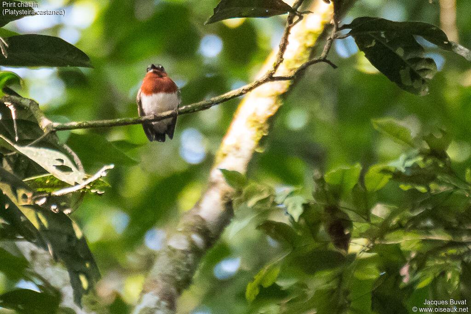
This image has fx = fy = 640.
the dark green leaf located at [69, 249] physical width (cm) = 4.2
spatial distance the twig located at [84, 183] to the green leaf located at [393, 53] (cm) = 37.6
the green leaf located at [393, 53] aperture needed (cm) = 5.9
the twig located at [84, 183] measured length (cm) = 7.5
